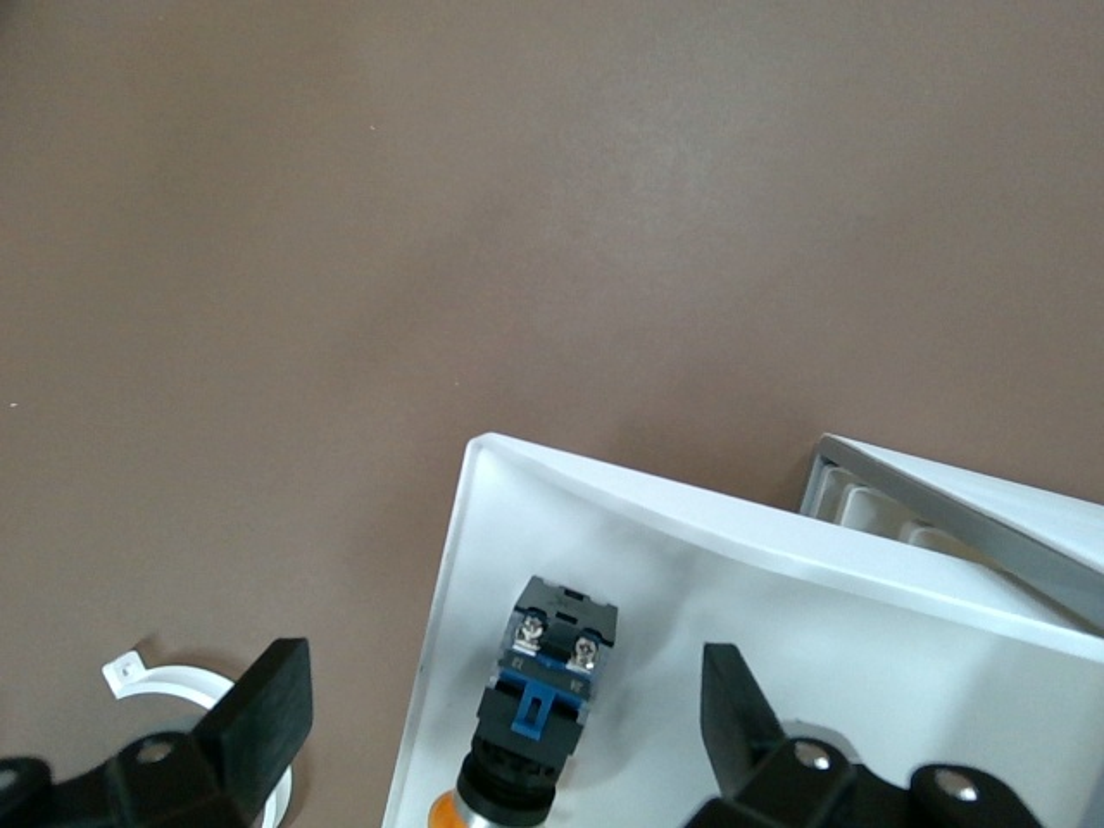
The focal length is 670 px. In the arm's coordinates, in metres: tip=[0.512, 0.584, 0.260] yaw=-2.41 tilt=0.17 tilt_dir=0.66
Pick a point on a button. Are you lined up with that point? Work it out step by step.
Button: at (547, 675)
Going straight down, the gripper lands at: (532, 617)
Error right in the image: about 0.006 m
Error up in the image: about -0.013 m
Image right, in the arm's axes = (cos(yaw), sin(yaw)) = (cos(-2.41), sin(-2.41)) = (-0.744, -0.668)
Image up, in the arm's axes = (-sin(yaw), cos(yaw)) = (0.668, -0.744)
Move = error right * image right + error up * image up = 0.006 * (-0.744, -0.668) + (-0.013) * (0.668, -0.744) = (-0.013, 0.006) m
New position = tip + move = (0.512, 0.584) + (-0.013, 0.006) = (0.499, 0.590) m
Length of the move = sqrt((-0.013)^2 + 0.006^2) = 0.014 m
Lined up (within 0.02 m)? 0.014 < 0.02, so yes
